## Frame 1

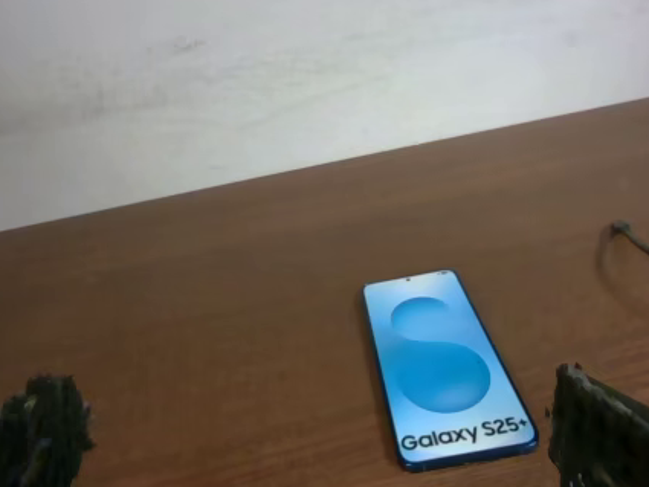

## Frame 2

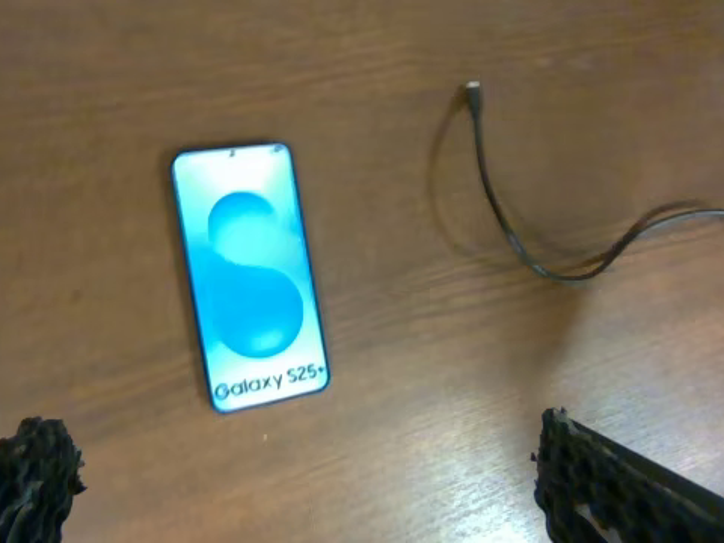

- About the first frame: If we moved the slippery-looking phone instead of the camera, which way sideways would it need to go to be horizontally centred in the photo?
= left
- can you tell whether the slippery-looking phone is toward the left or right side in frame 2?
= left
